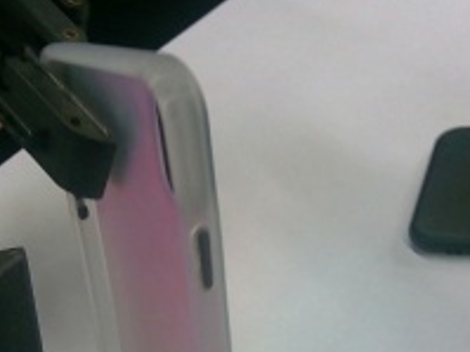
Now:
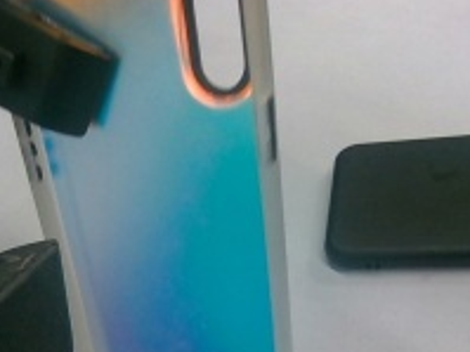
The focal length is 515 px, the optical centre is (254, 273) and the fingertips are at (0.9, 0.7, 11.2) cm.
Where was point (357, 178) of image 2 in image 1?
[454, 162]
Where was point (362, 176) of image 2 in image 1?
[459, 160]
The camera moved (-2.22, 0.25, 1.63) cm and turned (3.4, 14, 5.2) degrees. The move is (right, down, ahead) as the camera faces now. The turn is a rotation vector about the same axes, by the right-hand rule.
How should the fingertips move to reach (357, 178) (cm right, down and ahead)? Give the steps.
In image 1: (454, 162)
Lens distortion: small
Corrected for the turn = (454, 162) rotated by (-3.4, -14, -5.2) degrees = (309, 188)
Parallax in x = 309 - 357 = -48 px
Pixels from centre = 309 - 254 = 55 px
Depth = (focal length * move right - pixels from centre * move ahead) / parallax = (515 * (-2.22) - 55 * 1.63) / (-48) = (-1143.3 - 89.65) / (-48) = -1232.95 / (-48) = 25.7 cm
Right of the camera = (x - centre x) * depth / focal length = (357 - 254) * 25.7 / 515 = 5.1 cm
Down from the camera = (y - centre y) * depth / focal length = (178 - 273) * 25.7 / 515 = -4.7 cm
Offset = (right, down, depth) - fingertips = (5.1, -4.7, 25.7) - (0.9, 0.7, 11.2) = (4.2, -5.4, 14.5) cm
Would the fingertips close on that exact spot? no
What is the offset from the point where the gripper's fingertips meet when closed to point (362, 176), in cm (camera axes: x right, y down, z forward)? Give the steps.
In image 1: (459, 160)
Lens distortion: small
Corrected for the turn = (459, 160) rotated by (-3.4, -14, -5.2) degrees = (314, 186)
Parallax in x = 314 - 362 = -48 px
Pixels from centre = 314 - 254 = 60 px
Depth = (focal length * move right - pixels from centre * move ahead) / parallax = (515 * (-2.22) - 60 * 1.63) / (-48) = (-1143.3 - 97.8) / (-48) = -1241.1 / (-48) = 25.9 cm
Right of the camera = (x - centre x) * depth / focal length = (362 - 254) * 25.9 / 515 = 5.4 cm
Down from the camera = (y - centre y) * depth / focal length = (176 - 273) * 25.9 / 515 = -4.9 cm
Offset = (right, down, depth) - fingertips = (5.4, -4.9, 25.9) - (0.9, 0.7, 11.2) = (4.5, -5.6, 14.7) cm
Would the fingertips close on that exact spot? no
